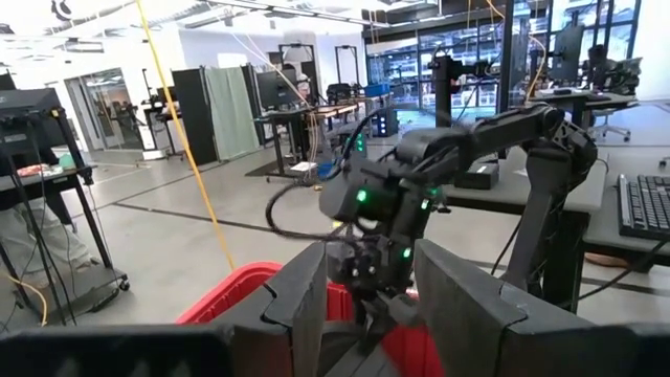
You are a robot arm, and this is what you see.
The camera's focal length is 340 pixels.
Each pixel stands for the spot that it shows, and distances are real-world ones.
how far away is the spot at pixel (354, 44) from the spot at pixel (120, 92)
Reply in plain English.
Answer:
~4.12 m
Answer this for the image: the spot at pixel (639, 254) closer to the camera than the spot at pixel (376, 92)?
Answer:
yes
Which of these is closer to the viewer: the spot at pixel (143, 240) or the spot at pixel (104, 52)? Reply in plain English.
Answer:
The spot at pixel (143, 240) is nearer.
